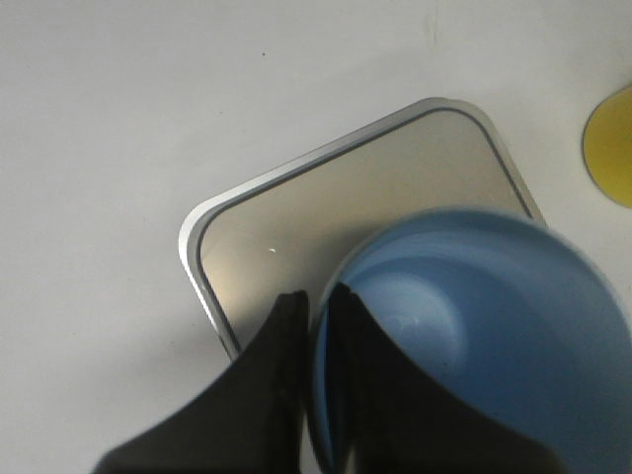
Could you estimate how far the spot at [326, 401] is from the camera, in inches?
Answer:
Approximately 4.3 in.
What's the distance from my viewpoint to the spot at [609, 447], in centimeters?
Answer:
Around 14.0 cm.
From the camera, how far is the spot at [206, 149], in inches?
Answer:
Roughly 8.9 in.
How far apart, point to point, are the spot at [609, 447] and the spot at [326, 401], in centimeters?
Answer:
About 9.2 cm apart.
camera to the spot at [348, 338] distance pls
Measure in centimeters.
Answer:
About 9.6 cm from the camera.
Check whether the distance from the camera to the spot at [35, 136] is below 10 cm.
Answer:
nope
